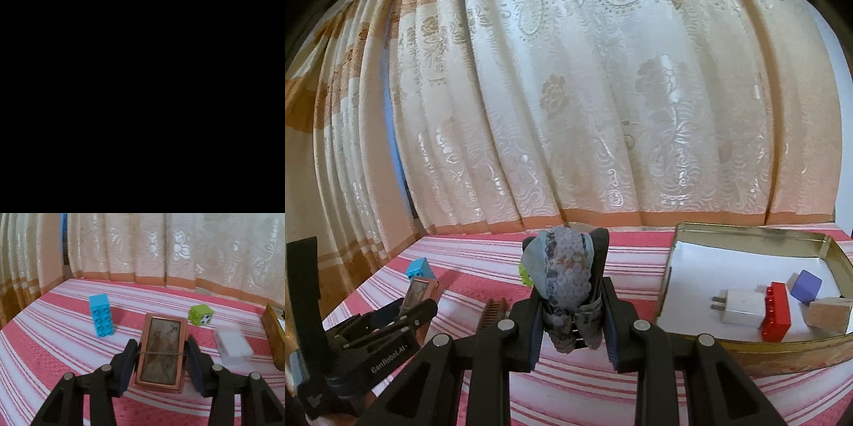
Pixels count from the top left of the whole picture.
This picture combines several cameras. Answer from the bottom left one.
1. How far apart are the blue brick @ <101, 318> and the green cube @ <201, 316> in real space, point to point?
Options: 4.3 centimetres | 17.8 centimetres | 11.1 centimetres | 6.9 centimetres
17.8 centimetres
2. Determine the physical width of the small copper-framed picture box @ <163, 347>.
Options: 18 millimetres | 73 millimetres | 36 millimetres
36 millimetres
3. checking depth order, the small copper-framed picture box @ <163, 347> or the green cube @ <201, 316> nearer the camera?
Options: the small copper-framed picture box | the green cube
the small copper-framed picture box
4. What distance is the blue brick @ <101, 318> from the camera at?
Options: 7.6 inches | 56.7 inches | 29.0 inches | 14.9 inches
7.6 inches
